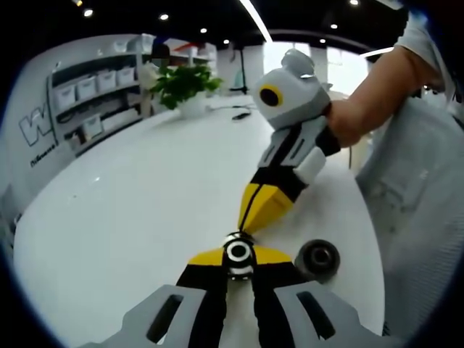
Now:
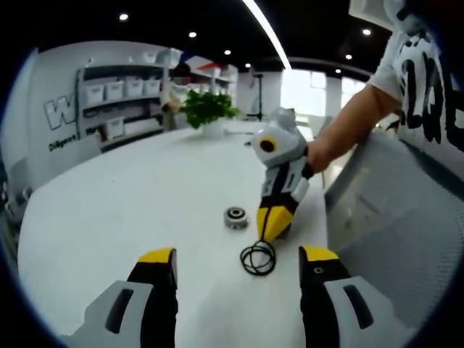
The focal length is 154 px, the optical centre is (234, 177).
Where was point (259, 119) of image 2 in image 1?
[244, 93]
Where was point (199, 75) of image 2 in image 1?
[176, 57]
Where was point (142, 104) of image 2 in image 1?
[119, 96]
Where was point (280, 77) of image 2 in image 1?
[262, 51]
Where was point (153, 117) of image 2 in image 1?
[131, 107]
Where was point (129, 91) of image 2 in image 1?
[101, 85]
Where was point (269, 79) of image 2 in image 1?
[250, 53]
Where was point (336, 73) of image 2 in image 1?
[320, 43]
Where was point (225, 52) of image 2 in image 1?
[200, 31]
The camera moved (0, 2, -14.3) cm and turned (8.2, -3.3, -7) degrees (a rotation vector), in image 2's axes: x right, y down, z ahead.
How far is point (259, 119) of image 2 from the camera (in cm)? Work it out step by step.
Match in image 1: (244, 93)
Lens distortion: too large to triangulate
Estimated depth ≈ 219.0 cm
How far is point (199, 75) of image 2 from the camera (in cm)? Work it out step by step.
Match in image 1: (176, 57)
Lens distortion: too large to triangulate
Estimated depth ≈ 286.8 cm
